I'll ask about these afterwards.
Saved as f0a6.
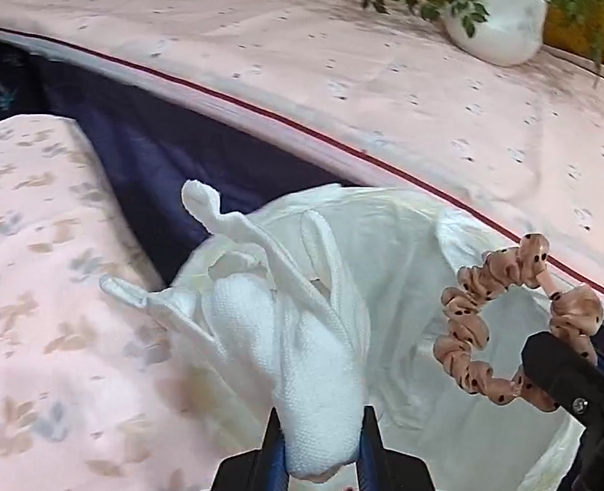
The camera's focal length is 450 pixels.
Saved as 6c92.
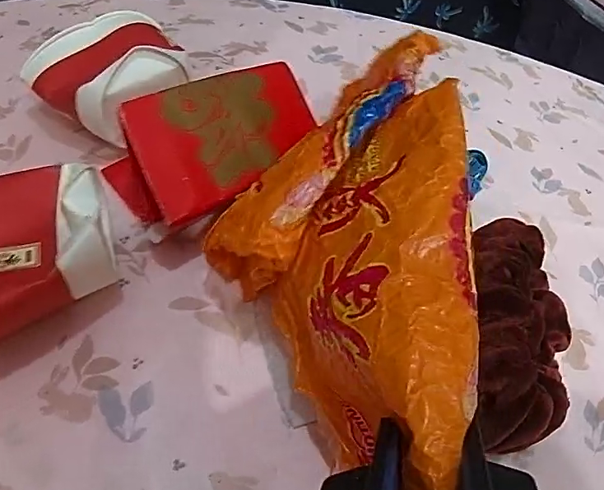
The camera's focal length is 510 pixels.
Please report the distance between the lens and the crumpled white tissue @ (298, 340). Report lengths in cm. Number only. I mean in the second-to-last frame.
10.7
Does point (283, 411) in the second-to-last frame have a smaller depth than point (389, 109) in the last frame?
Yes.
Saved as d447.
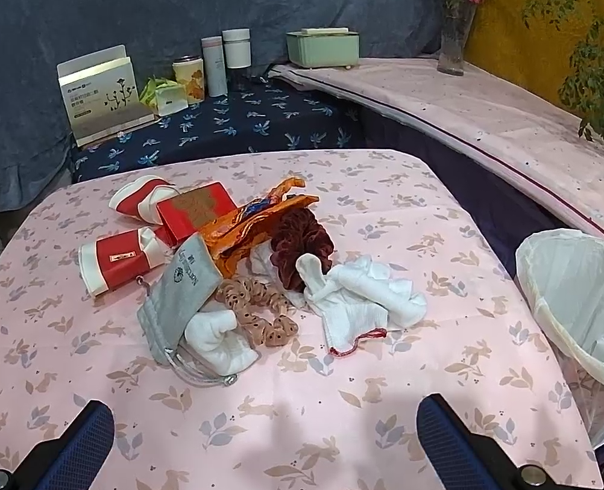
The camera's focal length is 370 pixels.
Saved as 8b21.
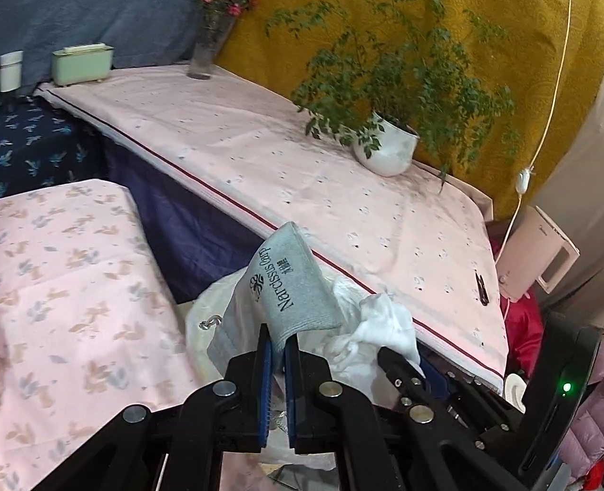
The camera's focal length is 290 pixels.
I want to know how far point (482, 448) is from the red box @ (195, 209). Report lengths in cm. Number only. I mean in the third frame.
38.4
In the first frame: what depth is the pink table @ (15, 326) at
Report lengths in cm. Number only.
22.5
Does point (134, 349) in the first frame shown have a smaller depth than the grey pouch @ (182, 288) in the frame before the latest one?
Yes.
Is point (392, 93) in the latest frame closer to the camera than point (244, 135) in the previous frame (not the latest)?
Yes.
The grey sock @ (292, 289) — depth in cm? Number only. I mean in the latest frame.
13.7
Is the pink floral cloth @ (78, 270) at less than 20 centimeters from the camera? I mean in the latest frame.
No.
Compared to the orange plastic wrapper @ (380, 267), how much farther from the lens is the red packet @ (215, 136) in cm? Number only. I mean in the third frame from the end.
8.3
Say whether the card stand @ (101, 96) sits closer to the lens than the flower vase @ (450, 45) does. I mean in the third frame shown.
Yes.
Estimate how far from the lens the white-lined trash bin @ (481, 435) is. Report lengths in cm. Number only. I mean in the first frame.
32.5
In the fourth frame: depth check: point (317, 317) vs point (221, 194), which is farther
point (221, 194)
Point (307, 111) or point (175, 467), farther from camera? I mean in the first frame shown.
point (307, 111)
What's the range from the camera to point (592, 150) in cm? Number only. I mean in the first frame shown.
47.2
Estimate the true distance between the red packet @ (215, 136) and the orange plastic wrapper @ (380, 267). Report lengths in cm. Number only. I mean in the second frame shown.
11.2
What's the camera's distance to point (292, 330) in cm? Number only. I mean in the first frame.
11.0
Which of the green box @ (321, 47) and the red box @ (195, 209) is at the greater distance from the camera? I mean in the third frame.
green box
